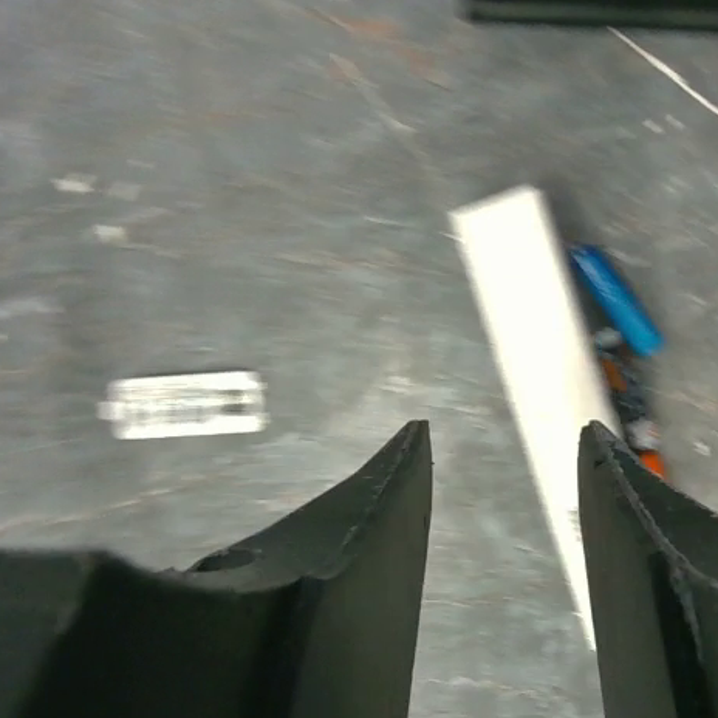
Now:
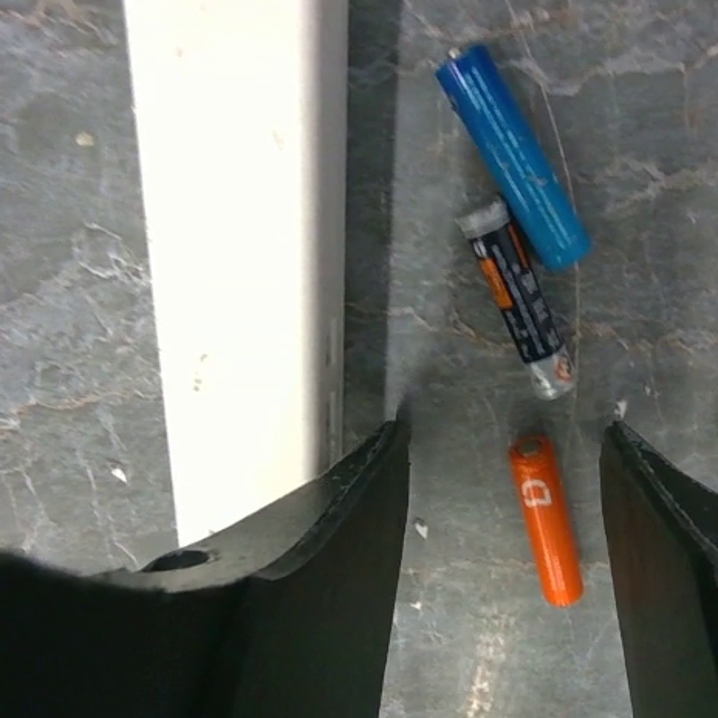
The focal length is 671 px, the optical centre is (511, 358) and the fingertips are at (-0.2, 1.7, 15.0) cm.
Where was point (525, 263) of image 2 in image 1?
[626, 361]
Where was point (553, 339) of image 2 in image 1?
[642, 407]
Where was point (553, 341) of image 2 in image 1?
[642, 408]
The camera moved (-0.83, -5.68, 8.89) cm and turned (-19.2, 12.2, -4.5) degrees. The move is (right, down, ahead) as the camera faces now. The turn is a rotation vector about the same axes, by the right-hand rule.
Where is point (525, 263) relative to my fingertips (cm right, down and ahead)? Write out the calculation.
In image 1: (626, 361)
Lens distortion: small
Without the rotation = (626, 361) rotated by (19.2, -12.2, 4.5) degrees = (492, 133)
Disparity in y = 133 − 263 = -130 px
Pixels from centre = 133 − 358 = -225 px
Depth = (focal length × move down − pixels from centre × move ahead) ÷ disparity = (671 × (-5.68) − (-225) × 8.89) ÷ (-130) = (-3811.28 − (-2000.25)) ÷ (-130) = -1811.03 ÷ (-130) = 13.9 cm
Right of the camera = (x − centre x) × depth ÷ focal length = (525 − 511) × 13.9 ÷ 671 = 0.3 cm
Down from the camera = (y − centre y) × depth ÷ focal length = (263 − 358) × 13.9 ÷ 671 = -2.0 cm
Offset = (right, down, depth) − fingertips = (0.3, -2.0, 13.9) − (-0.2, 1.7, 15.0) = (0.5, -3.7, -1.1) cm
Would closing now pinch that exact spot? no
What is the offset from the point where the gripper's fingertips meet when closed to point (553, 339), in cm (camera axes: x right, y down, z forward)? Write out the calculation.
In image 1: (642, 407)
Lens distortion: small
Without the rotation = (642, 407) rotated by (19.2, -12.2, 4.5) degrees = (503, 183)
Disparity in y = 183 − 339 = -156 px
Pixels from centre = 183 − 358 = -175 px
Depth = (focal length × move down − pixels from centre × move ahead) ÷ disparity = (671 × (-5.68) − (-175) × 8.89) ÷ (-156) = (-3811.28 − (-1555.75)) ÷ (-156) = -2255.53 ÷ (-156) = 14.5 cm
Right of the camera = (x − centre x) × depth ÷ focal length = (553 − 511) × 14.5 ÷ 671 = 0.9 cm
Down from the camera = (y − centre y) × depth ÷ focal length = (339 − 358) × 14.5 ÷ 671 = -0.4 cm
Offset = (right, down, depth) − fingertips = (0.9, -0.4, 14.5) − (-0.2, 1.7, 15.0) = (1.1, -2.1, -0.5) cm
Would closing now pinch that exact spot? maybe
